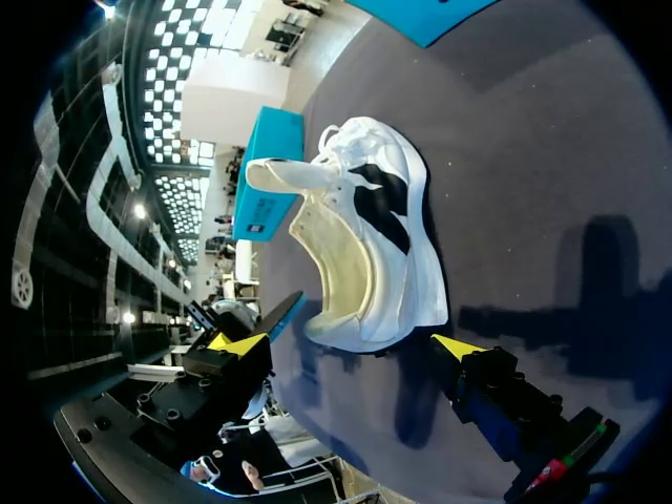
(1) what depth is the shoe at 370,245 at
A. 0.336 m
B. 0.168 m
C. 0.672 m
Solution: B.
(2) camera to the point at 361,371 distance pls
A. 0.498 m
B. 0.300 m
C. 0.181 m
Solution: B.
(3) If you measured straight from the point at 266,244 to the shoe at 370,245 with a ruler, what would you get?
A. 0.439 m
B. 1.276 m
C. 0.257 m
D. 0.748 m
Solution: D.
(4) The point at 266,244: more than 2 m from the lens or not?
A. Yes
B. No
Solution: B.
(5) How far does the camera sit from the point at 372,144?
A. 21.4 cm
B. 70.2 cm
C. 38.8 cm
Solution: A.
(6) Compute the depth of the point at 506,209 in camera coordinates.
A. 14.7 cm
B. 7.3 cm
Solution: A.
